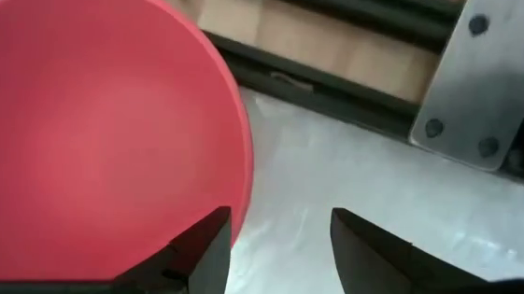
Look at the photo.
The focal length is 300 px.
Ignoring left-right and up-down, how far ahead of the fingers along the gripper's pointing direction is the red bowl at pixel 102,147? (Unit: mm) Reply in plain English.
Looking down the gripper's axis, the fingertips are behind the red bowl at pixel 102,147 by 97 millimeters.
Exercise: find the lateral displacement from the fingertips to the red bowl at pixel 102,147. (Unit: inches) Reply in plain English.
The off-center distance of the red bowl at pixel 102,147 from the gripper centerline is 4.4 inches to the left.
